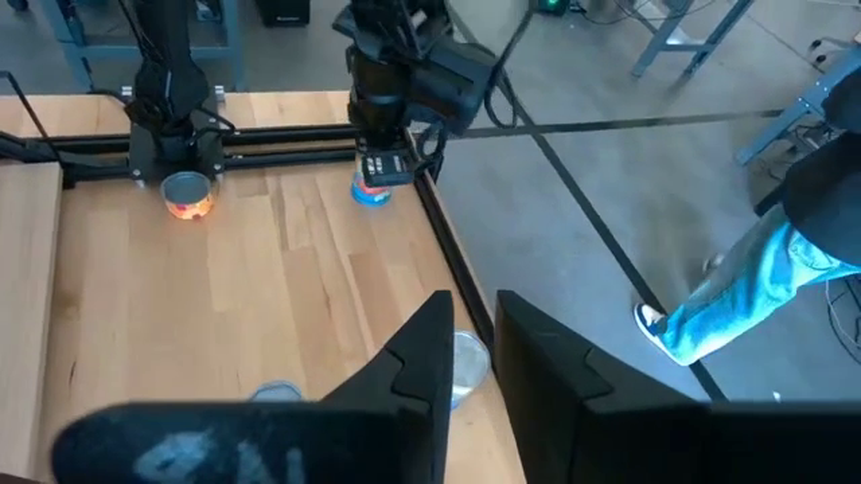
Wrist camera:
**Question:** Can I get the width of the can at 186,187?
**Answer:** About 6.5 centimetres

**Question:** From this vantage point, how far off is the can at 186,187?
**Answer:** About 62.3 centimetres

